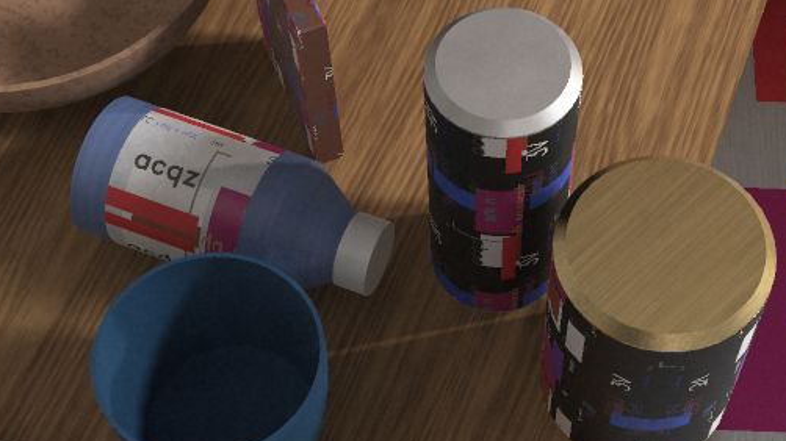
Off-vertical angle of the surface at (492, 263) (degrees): 0
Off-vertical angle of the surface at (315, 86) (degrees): 0
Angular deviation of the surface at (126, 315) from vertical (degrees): 2
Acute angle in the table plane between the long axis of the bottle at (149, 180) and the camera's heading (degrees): 63
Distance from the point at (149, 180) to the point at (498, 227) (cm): 14
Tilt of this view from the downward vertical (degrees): 30
